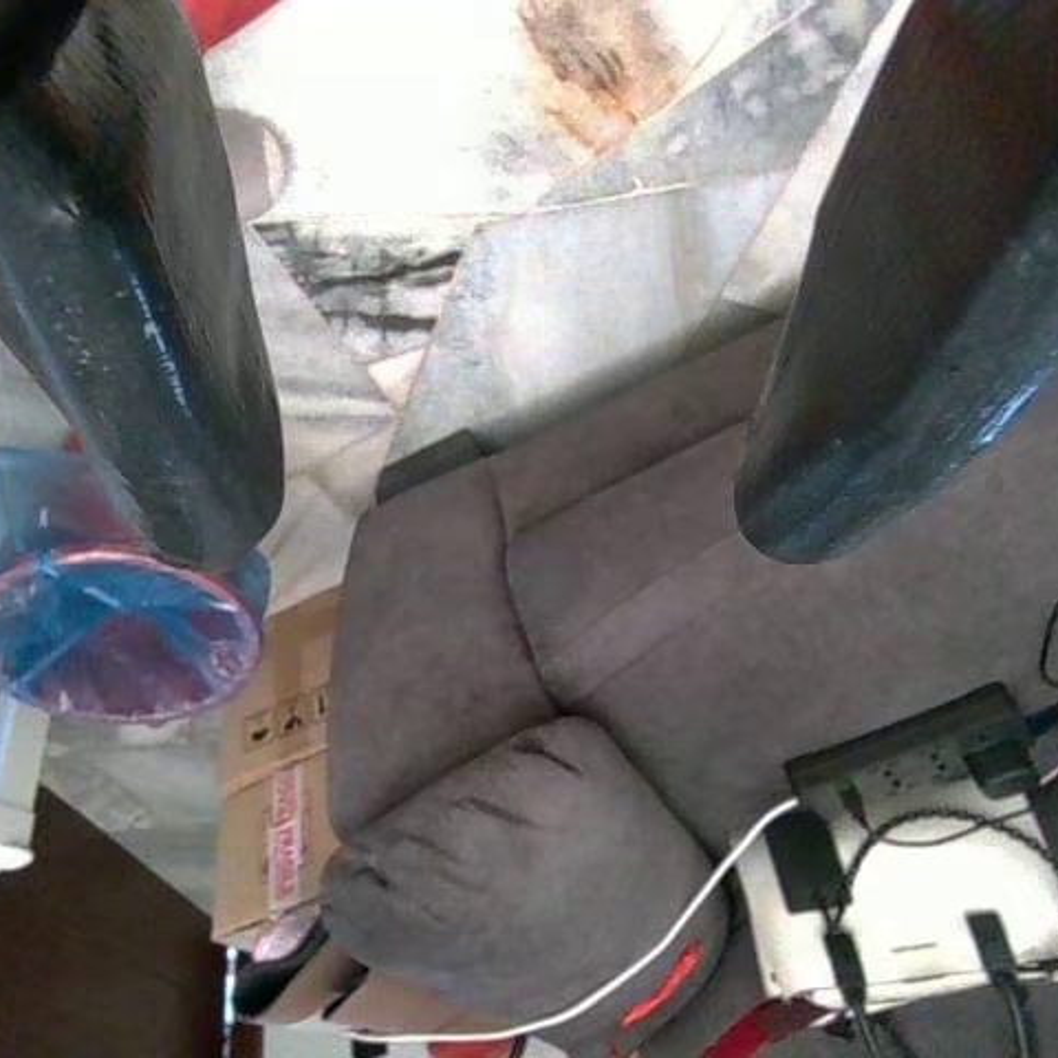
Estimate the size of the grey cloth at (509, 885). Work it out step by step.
Real size ≈ 26.8 cm
Edges: (388, 971), (648, 789)
Apparent size = √((648 − 388)² + (971 − 789)²) = 317 px
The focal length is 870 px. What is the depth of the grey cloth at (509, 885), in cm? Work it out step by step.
Depth = focal length × real size ÷ apparent size = 870 × 26.8 ÷ 317 = 73.6 cm
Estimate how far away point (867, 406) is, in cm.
7.1
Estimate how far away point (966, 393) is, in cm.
6.3
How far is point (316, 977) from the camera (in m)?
0.863
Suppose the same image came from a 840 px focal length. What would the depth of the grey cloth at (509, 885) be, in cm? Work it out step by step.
Depth = focal length × real size ÷ apparent size = 840 × 26.8 ÷ 317 = 71.0 cm
